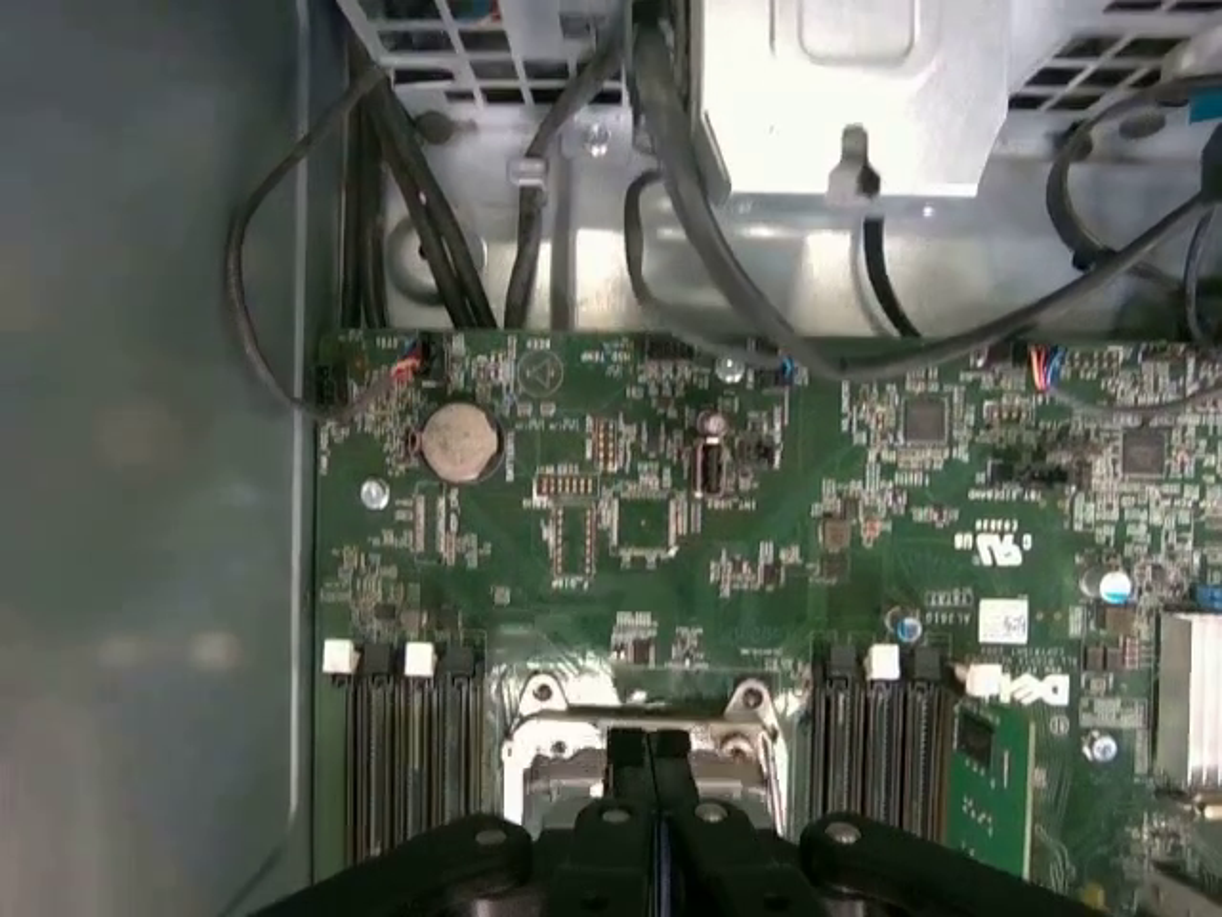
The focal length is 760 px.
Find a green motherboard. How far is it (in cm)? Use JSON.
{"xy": [944, 558], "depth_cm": 20.0}
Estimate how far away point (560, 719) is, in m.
0.198
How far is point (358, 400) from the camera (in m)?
0.190
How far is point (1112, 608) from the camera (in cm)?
19.4
